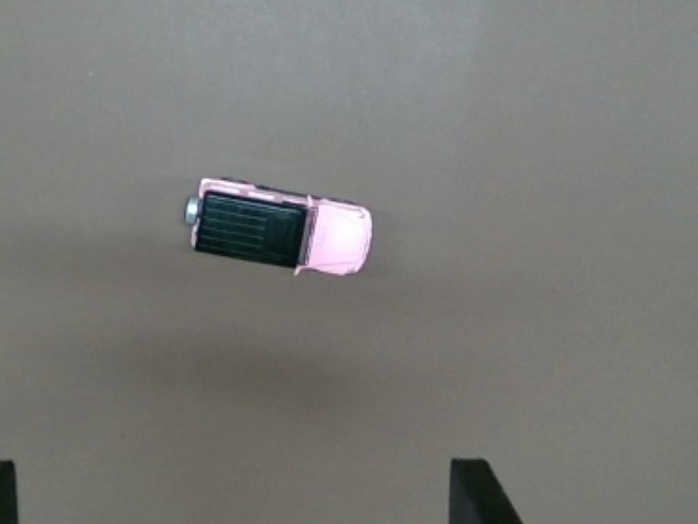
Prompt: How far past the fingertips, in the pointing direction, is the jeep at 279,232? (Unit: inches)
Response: Close to 13.2 in.

